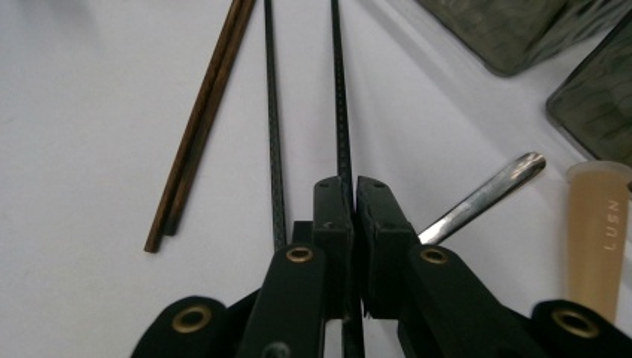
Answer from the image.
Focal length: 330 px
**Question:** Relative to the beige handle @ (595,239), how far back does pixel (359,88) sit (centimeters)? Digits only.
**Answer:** 5.1

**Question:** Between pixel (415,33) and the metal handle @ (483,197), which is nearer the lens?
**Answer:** metal handle @ (483,197)

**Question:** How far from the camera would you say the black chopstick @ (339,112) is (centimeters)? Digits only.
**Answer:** 16.1

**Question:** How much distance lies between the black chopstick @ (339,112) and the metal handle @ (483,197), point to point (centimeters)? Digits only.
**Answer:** 7.6

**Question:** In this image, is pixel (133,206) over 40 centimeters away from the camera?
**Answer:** no

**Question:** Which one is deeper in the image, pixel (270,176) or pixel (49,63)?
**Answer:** pixel (49,63)

